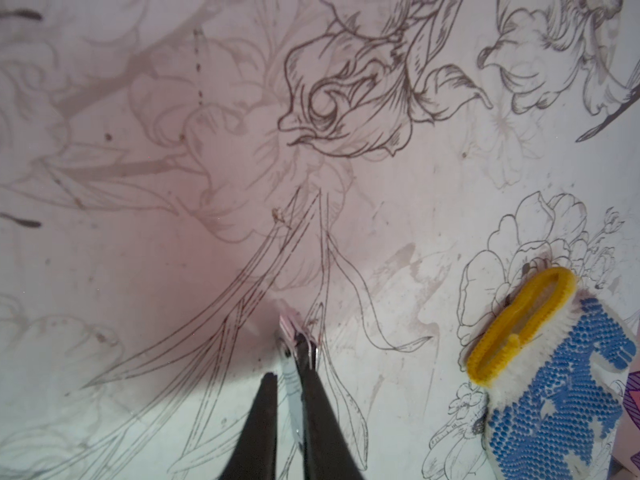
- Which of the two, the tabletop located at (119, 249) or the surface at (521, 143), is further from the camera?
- the surface at (521, 143)
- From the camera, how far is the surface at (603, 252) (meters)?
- roughly 0.193 m
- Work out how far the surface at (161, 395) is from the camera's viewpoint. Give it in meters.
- roughly 0.087 m
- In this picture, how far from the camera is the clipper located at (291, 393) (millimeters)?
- roughly 107 mm
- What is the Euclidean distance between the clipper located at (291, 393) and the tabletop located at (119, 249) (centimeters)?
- roughly 7.9 cm
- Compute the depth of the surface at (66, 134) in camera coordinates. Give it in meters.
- roughly 0.061 m
